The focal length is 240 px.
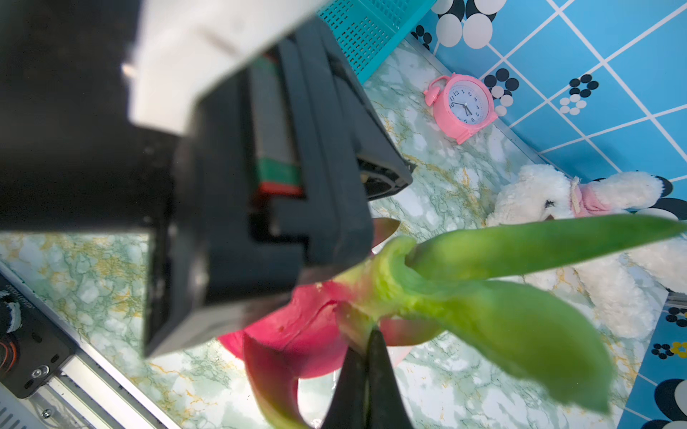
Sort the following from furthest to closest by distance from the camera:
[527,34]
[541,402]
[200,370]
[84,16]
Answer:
[541,402] > [527,34] > [200,370] > [84,16]

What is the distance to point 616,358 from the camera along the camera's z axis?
18.75 inches

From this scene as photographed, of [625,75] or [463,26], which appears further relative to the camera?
[463,26]

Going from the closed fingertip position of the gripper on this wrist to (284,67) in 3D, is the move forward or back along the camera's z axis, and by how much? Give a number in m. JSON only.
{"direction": "back", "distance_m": 0.038}

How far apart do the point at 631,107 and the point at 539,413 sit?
1.626ft

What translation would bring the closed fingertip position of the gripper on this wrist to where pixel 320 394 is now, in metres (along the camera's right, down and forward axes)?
(-0.057, 0.211, 0.269)

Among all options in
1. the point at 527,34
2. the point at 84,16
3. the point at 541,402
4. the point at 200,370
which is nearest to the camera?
the point at 84,16

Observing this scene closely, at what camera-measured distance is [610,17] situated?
0.31m

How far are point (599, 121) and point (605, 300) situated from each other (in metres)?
0.29

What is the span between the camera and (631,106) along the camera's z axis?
0.36 meters

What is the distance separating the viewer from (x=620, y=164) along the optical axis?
0.43m

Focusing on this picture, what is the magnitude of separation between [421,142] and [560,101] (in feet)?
0.79

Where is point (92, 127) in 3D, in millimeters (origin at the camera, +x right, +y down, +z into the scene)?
(-47, -14, 43)

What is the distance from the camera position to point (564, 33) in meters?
0.35

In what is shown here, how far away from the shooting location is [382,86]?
18.74 inches

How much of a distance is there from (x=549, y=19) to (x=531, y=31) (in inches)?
1.05

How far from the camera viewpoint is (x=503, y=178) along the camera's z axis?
0.49 m

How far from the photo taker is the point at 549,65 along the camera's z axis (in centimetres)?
39.5

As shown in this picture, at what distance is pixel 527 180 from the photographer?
1.292ft

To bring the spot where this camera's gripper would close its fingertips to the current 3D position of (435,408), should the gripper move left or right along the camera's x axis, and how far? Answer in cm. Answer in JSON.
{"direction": "right", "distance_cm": 12.6}

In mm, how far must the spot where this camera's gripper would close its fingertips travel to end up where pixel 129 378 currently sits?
418

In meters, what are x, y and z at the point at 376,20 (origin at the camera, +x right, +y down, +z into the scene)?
(0.039, -0.359, 0.488)

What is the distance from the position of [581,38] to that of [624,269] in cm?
36.6

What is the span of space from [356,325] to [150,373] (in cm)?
40.6

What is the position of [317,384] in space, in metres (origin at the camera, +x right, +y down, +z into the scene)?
(-0.061, 0.248, 0.365)

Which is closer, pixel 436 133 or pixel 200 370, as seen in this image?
pixel 200 370

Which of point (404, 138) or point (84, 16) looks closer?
point (84, 16)
